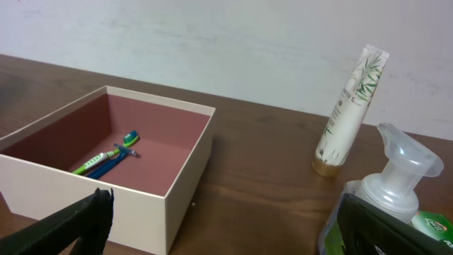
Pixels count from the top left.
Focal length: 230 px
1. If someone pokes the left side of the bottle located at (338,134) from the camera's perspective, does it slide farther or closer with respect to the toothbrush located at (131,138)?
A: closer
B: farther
B
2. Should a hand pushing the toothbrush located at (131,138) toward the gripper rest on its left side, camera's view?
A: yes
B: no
A
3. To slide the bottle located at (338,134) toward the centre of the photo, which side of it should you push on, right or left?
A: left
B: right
B
